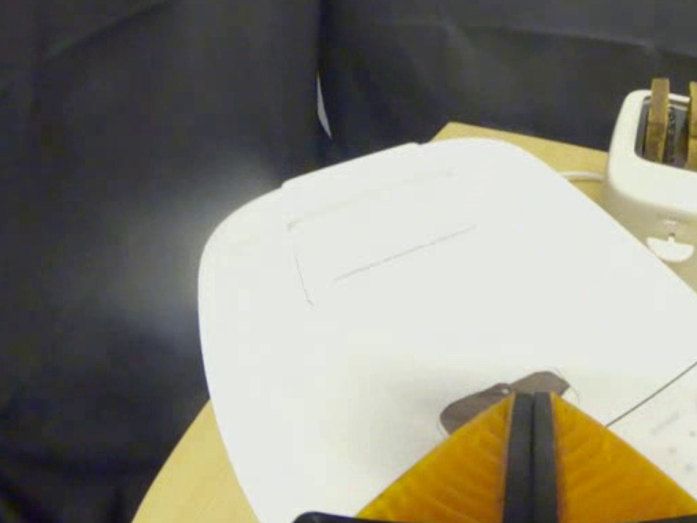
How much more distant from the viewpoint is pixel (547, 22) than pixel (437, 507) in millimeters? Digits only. 463
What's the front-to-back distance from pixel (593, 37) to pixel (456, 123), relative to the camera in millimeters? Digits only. 277
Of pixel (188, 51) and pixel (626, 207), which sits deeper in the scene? pixel (188, 51)
